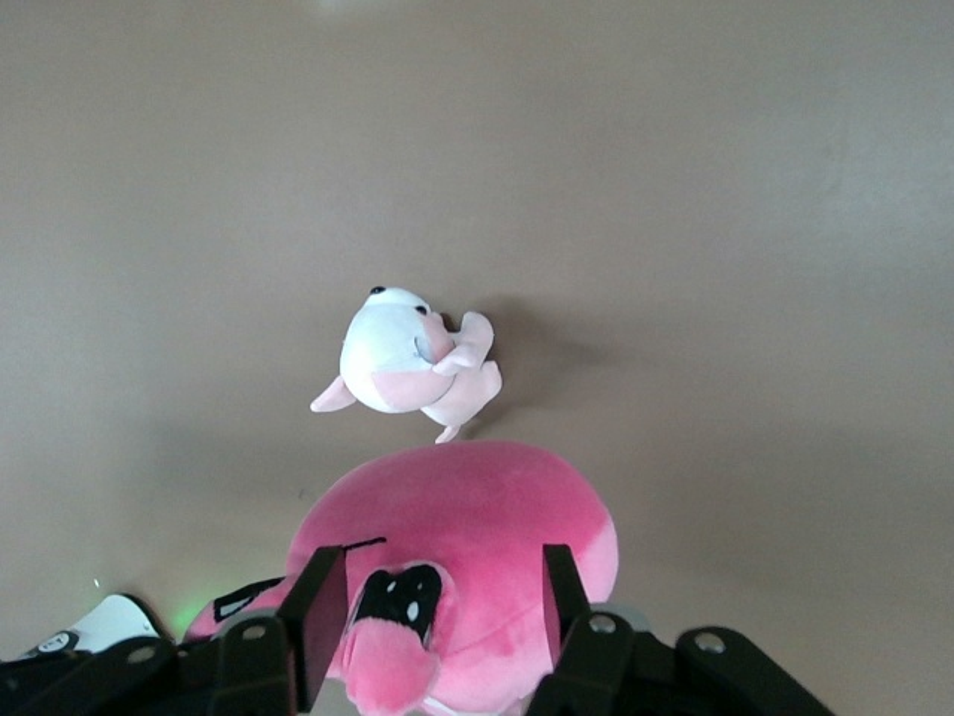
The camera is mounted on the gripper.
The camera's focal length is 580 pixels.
The toy at pixel <477, 560> lies to the gripper's right.
To be level with the toy at pixel <477, 560>, the gripper must still advance 3.6 centimetres.
